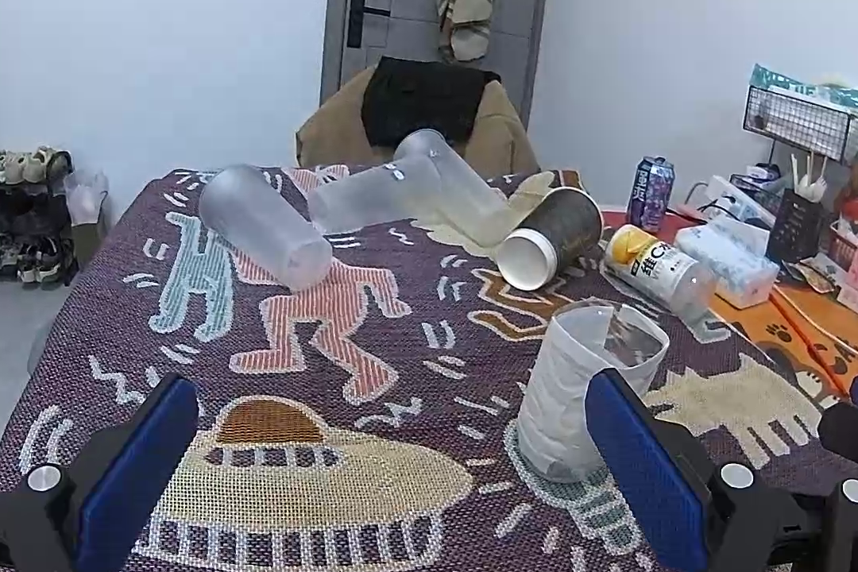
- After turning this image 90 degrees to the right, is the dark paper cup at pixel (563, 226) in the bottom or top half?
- bottom
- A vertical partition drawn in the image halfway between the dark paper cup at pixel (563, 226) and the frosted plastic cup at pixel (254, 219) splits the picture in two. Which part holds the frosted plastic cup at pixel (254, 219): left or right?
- left
